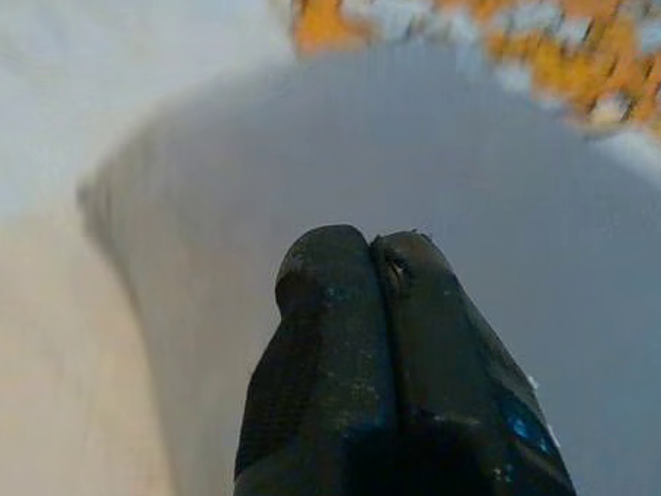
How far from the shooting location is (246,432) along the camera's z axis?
64mm

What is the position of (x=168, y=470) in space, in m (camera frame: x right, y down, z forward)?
(-0.075, 0.103, 0.281)

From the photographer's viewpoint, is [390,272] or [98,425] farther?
[98,425]

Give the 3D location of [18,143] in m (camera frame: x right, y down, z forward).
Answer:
(-0.223, -0.074, 0.421)

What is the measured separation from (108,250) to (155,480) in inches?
5.76

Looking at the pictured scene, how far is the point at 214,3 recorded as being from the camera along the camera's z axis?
0.664m

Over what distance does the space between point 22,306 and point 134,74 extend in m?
0.268

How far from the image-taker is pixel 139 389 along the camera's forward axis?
305 mm

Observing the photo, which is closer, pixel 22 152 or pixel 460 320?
pixel 460 320

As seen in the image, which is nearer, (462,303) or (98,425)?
(462,303)

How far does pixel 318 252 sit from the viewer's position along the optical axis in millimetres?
85

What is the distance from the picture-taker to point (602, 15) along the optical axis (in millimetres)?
900

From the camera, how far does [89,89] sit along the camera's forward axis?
1.607 feet

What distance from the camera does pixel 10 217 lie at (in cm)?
36.9

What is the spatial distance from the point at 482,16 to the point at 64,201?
62.0 centimetres

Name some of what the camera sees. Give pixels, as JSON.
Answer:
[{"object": "pillow", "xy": [489, 200]}]

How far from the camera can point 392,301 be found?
7.6 centimetres

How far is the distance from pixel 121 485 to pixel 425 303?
246 mm
